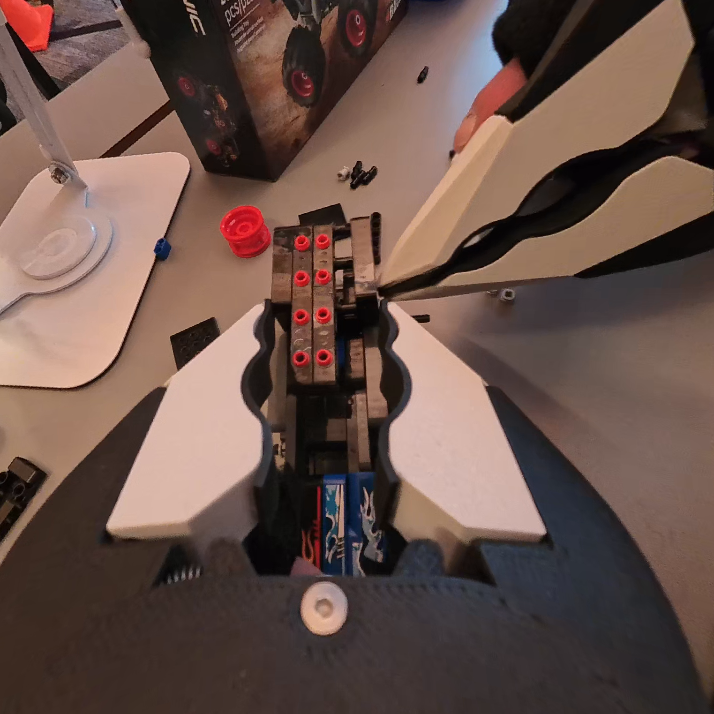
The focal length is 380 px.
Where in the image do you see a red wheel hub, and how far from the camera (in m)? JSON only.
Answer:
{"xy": [245, 231], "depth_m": 0.259}

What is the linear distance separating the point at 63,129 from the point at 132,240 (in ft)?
0.730

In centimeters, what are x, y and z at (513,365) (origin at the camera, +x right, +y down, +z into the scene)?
(8.3, 0.4, 21.0)

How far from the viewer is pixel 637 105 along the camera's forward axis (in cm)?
10.4

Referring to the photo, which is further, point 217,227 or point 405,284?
point 217,227

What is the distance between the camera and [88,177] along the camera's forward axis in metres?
0.321

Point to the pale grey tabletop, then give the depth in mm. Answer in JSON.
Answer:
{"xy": [584, 383], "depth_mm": 202}

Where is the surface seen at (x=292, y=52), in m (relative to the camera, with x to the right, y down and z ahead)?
(-0.046, -0.214, 0.255)

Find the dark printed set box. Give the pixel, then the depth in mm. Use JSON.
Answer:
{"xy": [267, 27], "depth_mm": 229}

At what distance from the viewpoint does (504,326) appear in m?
0.221

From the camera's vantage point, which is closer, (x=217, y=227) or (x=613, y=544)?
(x=613, y=544)

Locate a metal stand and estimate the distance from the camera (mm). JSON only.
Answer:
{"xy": [38, 285], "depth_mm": 264}

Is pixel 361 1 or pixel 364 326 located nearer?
pixel 364 326

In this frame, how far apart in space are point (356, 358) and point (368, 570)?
0.237 ft

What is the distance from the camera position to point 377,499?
0.084 metres

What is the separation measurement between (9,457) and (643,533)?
1.102 ft

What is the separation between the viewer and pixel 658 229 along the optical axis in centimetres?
12.6

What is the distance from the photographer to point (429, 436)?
81 millimetres

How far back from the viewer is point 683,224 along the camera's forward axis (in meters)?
0.125

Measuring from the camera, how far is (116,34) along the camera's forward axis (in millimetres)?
2094
